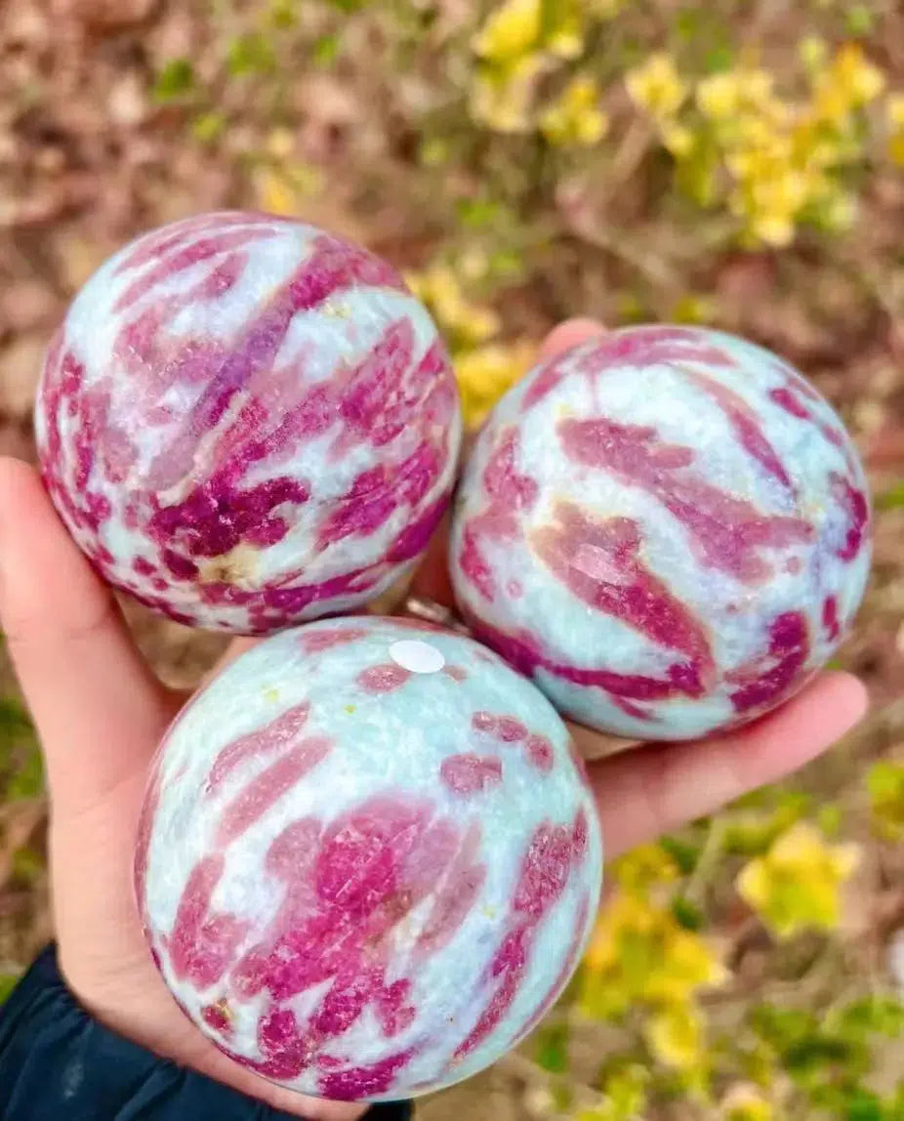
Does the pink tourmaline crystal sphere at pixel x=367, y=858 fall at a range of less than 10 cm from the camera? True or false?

False

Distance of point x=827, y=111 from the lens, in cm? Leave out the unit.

33.4

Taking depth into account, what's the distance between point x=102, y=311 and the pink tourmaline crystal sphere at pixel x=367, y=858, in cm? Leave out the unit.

8.4

